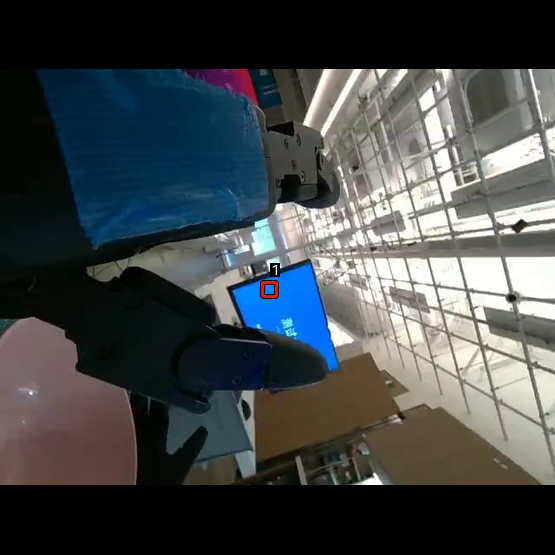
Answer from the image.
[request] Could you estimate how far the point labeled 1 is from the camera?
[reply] roughly 142 centimeters
